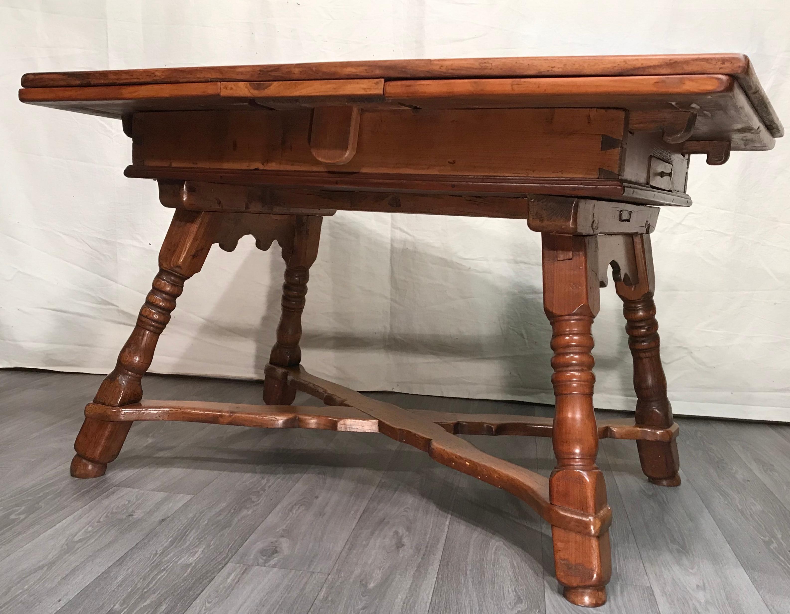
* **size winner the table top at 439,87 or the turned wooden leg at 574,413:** The table top
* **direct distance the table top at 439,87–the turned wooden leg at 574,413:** 0.55 m
